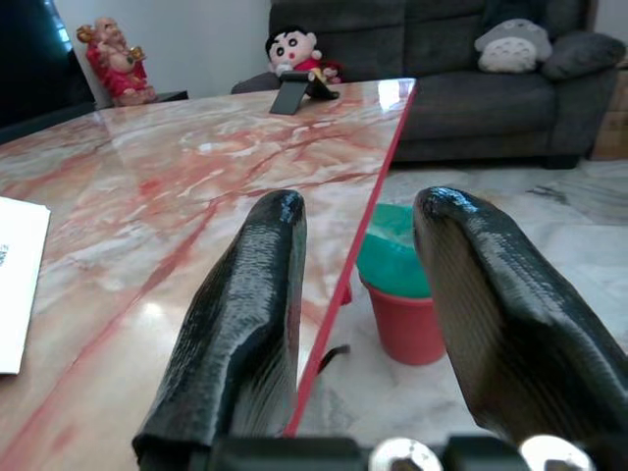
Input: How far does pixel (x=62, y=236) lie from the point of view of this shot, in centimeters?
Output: I'd estimate 40.7 cm.
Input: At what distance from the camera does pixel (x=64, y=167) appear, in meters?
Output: Depth: 0.647 m.
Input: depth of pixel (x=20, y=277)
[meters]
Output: Its depth is about 0.331 m.
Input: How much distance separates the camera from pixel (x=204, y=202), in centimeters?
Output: 42.2 cm or so.
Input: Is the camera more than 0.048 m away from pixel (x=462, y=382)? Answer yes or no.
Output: yes
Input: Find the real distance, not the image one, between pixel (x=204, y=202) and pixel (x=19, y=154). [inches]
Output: About 23.5 in, straight-line.
